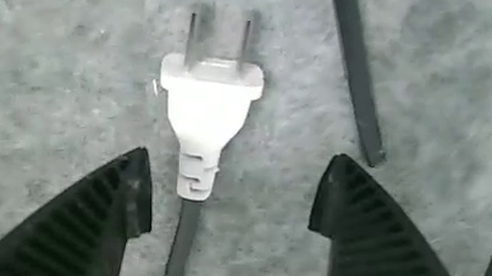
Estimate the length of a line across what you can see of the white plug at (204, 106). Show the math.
True size ≈ 2.3 cm
Endpoints: (167, 112), (258, 98)
Apparent size = √((258 - 167)² + (112 - 98)²) = 92 px
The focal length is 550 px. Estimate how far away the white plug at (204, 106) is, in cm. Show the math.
Distance = focal length · true size / apparent size = 550 · 2.3 / 92 = 13.8 cm
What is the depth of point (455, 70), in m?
0.139
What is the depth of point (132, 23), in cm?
13.4
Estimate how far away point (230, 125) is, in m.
0.140
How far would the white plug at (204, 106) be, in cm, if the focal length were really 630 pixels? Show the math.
Distance = focal length · true size / apparent size = 630 · 2.3 / 92 = 15.8 cm
